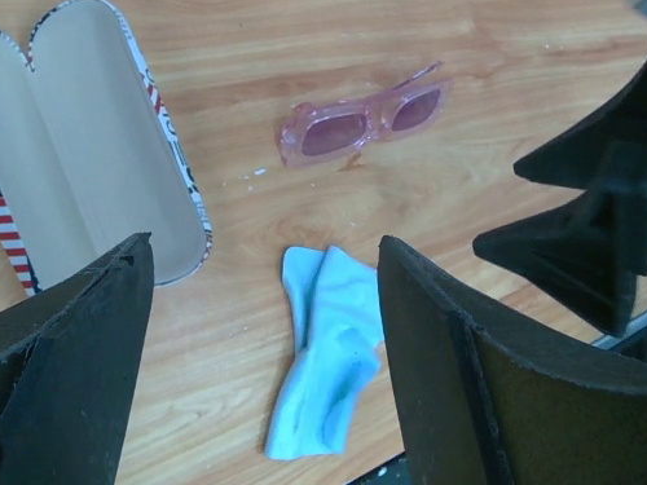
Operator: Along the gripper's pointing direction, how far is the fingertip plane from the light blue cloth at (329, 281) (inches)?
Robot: Roughly 4.0 in ahead of the tips.
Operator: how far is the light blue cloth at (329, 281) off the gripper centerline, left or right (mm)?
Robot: 41 mm right to line up with the light blue cloth at (329, 281).
